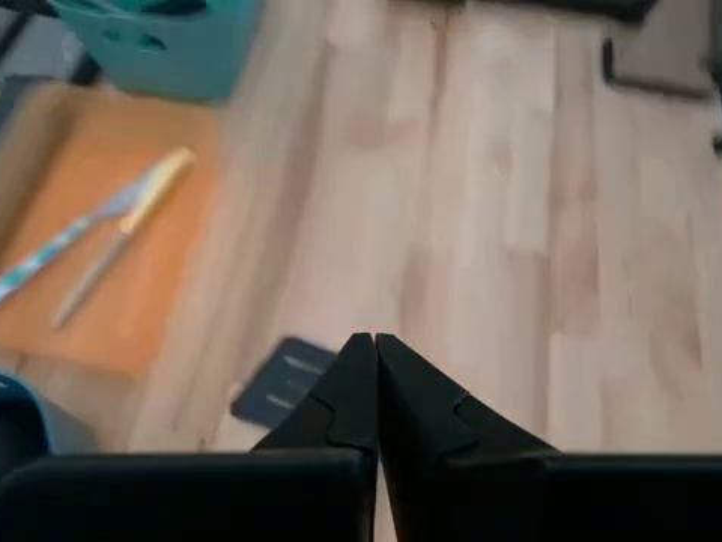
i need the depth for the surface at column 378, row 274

About 468 millimeters.

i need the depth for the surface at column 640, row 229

About 513 millimeters.

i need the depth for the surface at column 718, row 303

About 484 millimeters.

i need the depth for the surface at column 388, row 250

About 479 millimeters.

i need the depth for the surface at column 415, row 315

About 454 millimeters.

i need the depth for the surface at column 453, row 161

About 530 millimeters.

